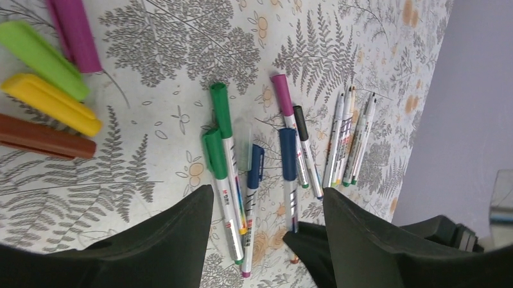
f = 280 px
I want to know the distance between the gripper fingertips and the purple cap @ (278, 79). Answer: about 13.3 cm
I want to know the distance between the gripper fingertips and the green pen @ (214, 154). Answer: about 8.1 cm
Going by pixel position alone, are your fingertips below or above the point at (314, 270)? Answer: above
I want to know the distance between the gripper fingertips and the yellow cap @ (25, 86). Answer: about 12.4 cm
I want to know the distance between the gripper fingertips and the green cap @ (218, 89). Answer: about 9.4 cm
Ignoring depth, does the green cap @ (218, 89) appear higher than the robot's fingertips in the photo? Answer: yes
